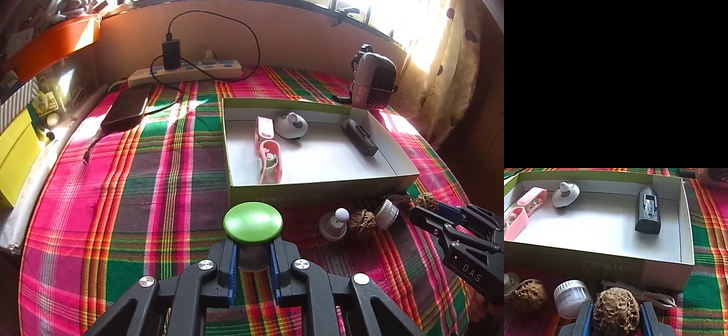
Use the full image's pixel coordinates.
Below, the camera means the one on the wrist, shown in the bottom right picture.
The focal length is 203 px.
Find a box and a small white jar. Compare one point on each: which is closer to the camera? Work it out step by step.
Box: pixel (583, 264), depth ≈ 16.4 cm
Small white jar: pixel (571, 297), depth ≈ 13.7 cm
Comparison: 13.7 < 16.4
Answer: small white jar
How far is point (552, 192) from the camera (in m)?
0.28
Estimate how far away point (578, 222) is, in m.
0.23
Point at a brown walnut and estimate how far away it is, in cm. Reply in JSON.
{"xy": [616, 314], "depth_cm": 10.1}
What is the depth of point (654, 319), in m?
0.10
